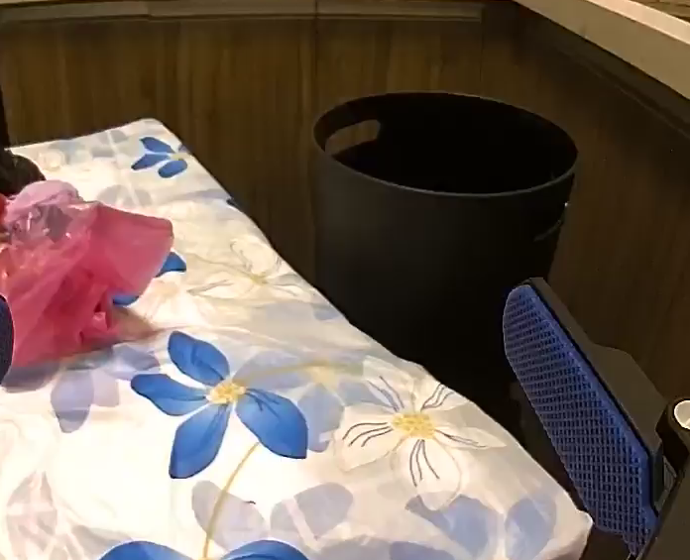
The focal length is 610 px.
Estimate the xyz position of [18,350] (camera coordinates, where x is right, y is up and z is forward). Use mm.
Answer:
(-181, -49, 308)

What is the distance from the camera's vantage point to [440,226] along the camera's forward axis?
1.329ft

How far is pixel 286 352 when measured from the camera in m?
0.371

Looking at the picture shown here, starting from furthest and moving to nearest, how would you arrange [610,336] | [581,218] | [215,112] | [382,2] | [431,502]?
[215,112], [382,2], [581,218], [610,336], [431,502]

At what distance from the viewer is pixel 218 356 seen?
0.360m

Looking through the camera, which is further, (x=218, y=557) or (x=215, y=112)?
(x=215, y=112)

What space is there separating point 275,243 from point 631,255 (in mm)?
722

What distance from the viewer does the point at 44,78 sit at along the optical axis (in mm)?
972

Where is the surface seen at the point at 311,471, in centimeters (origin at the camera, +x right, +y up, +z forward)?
(-1.4, -9.9, 30.0)

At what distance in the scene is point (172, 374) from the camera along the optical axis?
0.345 meters

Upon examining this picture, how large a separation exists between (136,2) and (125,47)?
3.34 inches

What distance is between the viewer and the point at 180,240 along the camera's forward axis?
0.482m

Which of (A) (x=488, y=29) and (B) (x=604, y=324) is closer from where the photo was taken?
(B) (x=604, y=324)

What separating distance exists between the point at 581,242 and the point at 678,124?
0.907 feet

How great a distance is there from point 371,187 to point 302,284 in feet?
0.307

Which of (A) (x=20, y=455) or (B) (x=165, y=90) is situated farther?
(B) (x=165, y=90)

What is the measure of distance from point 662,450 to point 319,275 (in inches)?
17.39

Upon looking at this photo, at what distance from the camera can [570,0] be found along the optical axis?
68.3 cm

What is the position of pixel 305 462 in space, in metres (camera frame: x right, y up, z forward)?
(-0.018, -0.096, 0.304)

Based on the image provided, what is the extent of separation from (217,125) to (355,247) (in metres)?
0.689

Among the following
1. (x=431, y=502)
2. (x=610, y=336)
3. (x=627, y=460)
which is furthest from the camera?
(x=610, y=336)

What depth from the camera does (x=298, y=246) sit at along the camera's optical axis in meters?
1.202

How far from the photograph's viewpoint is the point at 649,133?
0.587m
